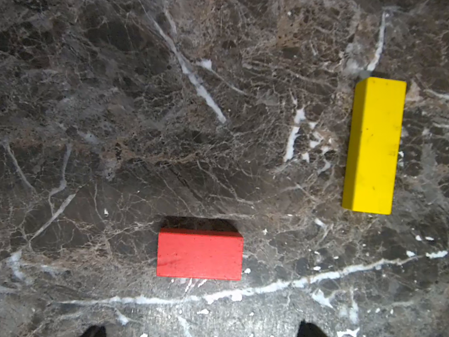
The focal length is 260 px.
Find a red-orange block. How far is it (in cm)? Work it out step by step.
Position in the image: (199, 254)
Edge pixels: (157, 251), (242, 257)
Size in the image = sqrt((242 - 157)^2 + (257 - 251)^2) = 85 px
Physical size: about 5.9 cm
Distance from the camera = focal length * physical size / size in the image = 260 * 5.9 / 85 = 18.0 cm
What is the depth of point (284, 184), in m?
0.20
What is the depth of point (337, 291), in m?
0.20
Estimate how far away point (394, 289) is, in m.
0.20
